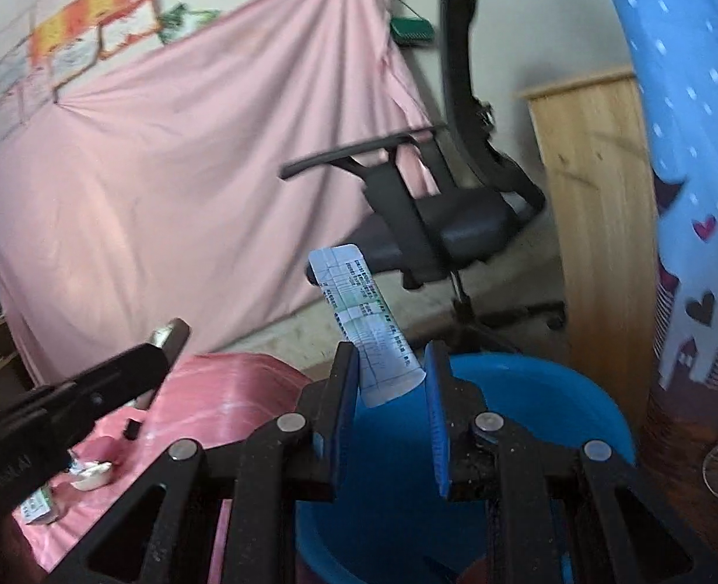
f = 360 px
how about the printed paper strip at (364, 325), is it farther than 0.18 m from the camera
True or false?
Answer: false
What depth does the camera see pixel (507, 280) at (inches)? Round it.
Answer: about 56 in
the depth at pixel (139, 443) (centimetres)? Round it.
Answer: about 31 cm
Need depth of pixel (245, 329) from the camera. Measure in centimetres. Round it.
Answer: about 124 cm
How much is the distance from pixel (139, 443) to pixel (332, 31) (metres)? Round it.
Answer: about 1.26 m
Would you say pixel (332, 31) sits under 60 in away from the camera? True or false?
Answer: true
